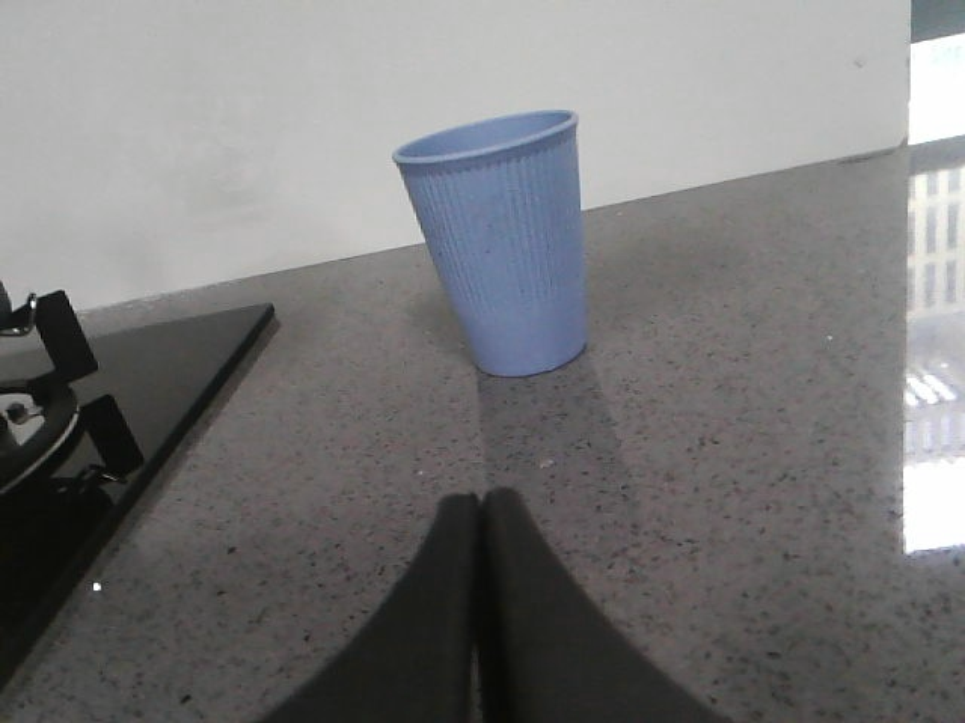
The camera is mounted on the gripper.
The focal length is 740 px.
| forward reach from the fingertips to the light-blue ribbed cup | 19.7 cm |
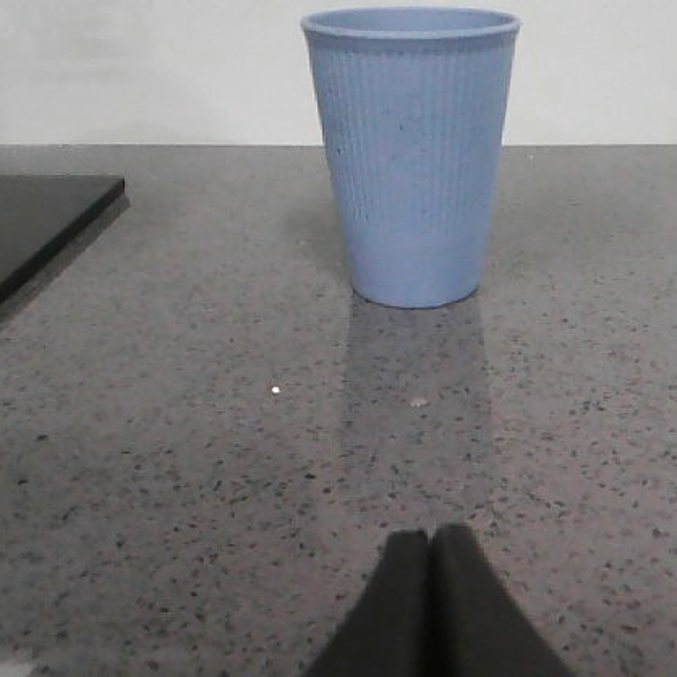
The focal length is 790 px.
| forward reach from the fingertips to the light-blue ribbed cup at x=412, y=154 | 19.6 cm |
